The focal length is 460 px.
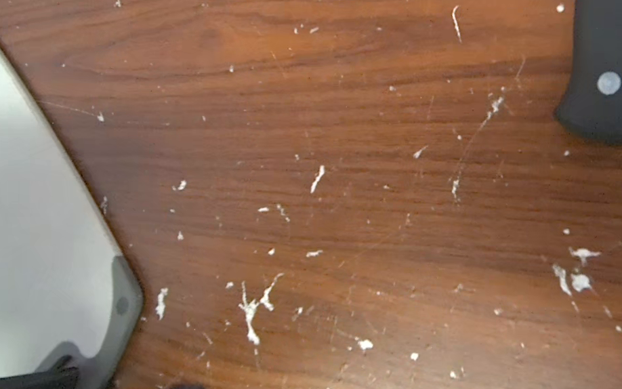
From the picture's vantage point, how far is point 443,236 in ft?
0.612

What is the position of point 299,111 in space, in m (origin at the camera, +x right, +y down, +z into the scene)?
(-0.004, -0.039, 0.231)

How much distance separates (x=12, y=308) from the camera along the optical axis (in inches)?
13.20

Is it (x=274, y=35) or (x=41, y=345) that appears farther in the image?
(x=41, y=345)

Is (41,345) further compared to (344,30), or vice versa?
(41,345)

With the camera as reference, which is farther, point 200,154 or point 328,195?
point 200,154

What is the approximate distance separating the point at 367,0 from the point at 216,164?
0.113 metres

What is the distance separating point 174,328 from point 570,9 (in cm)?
23.7

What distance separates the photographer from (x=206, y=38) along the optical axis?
27.1 centimetres

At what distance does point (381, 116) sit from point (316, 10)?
67mm

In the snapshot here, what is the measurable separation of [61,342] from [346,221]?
0.190 metres

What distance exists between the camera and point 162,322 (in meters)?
0.267

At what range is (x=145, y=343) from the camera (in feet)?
0.894

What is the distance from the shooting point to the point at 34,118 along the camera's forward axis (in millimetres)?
348

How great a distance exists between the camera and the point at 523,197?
169 mm

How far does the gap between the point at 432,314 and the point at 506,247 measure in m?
0.040

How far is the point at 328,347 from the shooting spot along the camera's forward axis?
0.698ft

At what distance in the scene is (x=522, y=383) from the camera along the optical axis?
166 millimetres

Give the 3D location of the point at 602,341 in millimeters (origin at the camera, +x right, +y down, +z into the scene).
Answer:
(104, 50, 152)

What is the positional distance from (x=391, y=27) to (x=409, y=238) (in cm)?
9.2

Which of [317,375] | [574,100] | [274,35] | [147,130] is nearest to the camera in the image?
[574,100]

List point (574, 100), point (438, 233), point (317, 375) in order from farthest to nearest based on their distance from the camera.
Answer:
point (317, 375) > point (438, 233) > point (574, 100)

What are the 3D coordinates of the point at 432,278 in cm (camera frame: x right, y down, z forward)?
(5.2, 3.2, 18.8)
